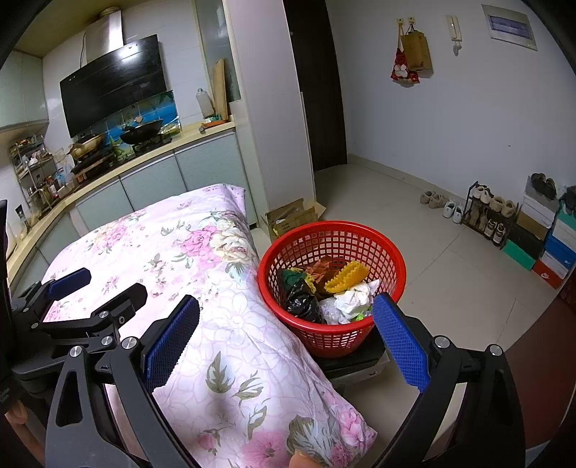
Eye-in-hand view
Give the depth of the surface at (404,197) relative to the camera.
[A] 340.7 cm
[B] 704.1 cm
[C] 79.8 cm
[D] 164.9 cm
D
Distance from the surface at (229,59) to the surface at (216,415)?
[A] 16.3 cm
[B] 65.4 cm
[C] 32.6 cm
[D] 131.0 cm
D
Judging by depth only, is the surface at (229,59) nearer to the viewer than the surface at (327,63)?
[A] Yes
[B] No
A
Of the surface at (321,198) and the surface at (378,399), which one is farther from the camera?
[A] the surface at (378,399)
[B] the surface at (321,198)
B
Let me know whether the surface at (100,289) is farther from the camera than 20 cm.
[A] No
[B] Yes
B
